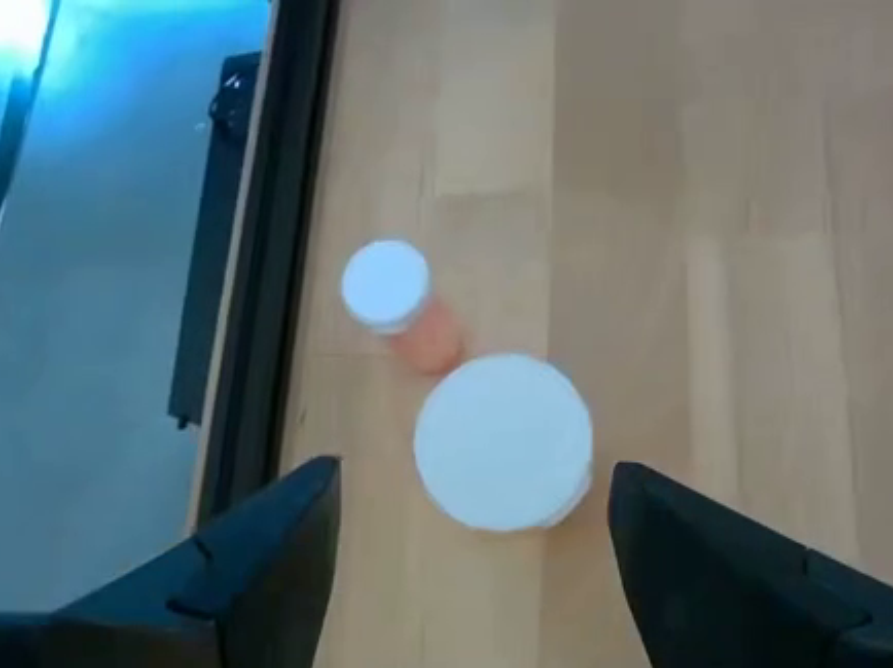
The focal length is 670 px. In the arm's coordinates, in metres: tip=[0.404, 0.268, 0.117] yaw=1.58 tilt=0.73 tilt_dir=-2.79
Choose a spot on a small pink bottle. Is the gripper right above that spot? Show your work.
Small pink bottle: pixel (391, 299)
Going straight down, the gripper lands at: (526, 527)
Error right in the image ≈ -0.035 m
Error up in the image ≈ 0.065 m
Image right, in the arm's axes = (cos(yaw), sin(yaw)) = (cos(1.58), sin(1.58)) = (-0.009, 1.000)
Image up, in the arm's axes = (-sin(yaw), cos(yaw)) = (-1.000, -0.009)
Move = error right × image right + error up × image up = -0.035 × (-0.009, 1.000) + 0.065 × (-1.000, -0.009) = (-0.065, -0.036) m
Target = tip + move = (0.404, 0.268) + (-0.065, -0.036) = (0.339, 0.232) m
Length of the move = √((-0.065)² + (-0.036)²) = 0.074 m
Lined up (within 0.02 m)? 0.074 ≥ 0.02, so no
